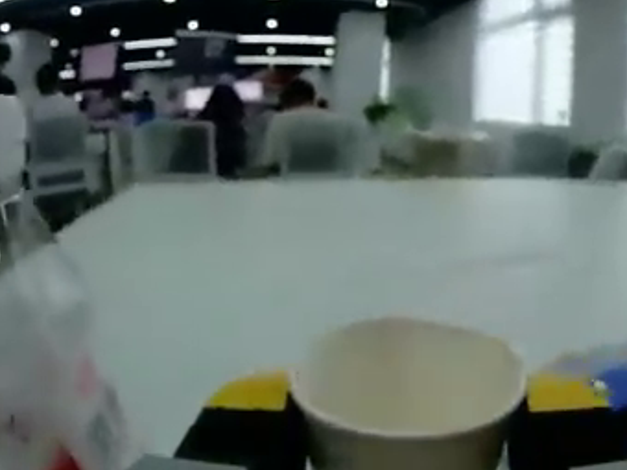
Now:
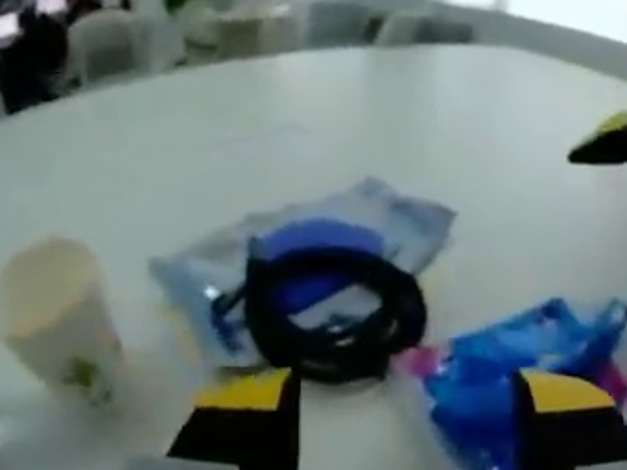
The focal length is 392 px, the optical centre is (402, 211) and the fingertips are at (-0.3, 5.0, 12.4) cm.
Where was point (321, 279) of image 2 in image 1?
out of view
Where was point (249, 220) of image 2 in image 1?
[565, 360]
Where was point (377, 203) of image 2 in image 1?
out of view
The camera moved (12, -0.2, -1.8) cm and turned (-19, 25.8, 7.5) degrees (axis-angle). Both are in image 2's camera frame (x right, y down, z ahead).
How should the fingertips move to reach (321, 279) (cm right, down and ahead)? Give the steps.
Match in image 1: out of view, so can't triangulate
Depth by eye ≈ 25.7 cm
Right of the camera ≈ -5.4 cm
Down from the camera ≈ 4.6 cm
Offset = (right, down, depth) - fingertips = (-5.4, 4.6, 25.7) - (-0.3, 5.0, 12.4) = (-5.1, -0.4, 13.3) cm
Is that point where the fingertips would close? no
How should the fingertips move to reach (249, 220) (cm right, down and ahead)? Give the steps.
Match in image 1: (565, 360)
Lens distortion: too large to triangulate
Depth by eye ≈ 29.7 cm
Right of the camera ≈ -12.2 cm
Down from the camera ≈ 0.7 cm
Offset = (right, down, depth) - fingertips = (-12.2, 0.7, 29.7) - (-0.3, 5.0, 12.4) = (-11.9, -4.3, 17.3) cm
Is that point where the fingertips would close? no
